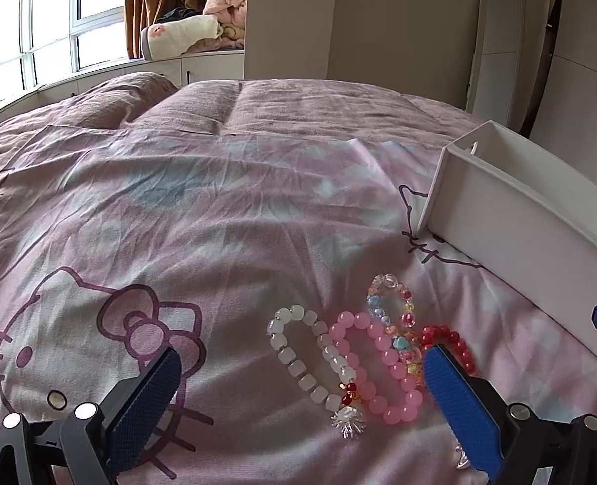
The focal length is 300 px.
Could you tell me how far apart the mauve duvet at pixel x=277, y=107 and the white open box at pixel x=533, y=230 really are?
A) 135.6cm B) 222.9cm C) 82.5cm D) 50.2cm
D) 50.2cm
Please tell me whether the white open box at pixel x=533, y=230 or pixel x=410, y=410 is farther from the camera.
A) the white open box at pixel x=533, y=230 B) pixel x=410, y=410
A) the white open box at pixel x=533, y=230
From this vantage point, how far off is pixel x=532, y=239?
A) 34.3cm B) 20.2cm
B) 20.2cm
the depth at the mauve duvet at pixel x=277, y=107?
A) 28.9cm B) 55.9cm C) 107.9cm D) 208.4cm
B) 55.9cm
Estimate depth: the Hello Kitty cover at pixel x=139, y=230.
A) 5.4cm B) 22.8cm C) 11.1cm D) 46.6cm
B) 22.8cm
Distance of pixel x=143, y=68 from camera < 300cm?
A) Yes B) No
A) Yes
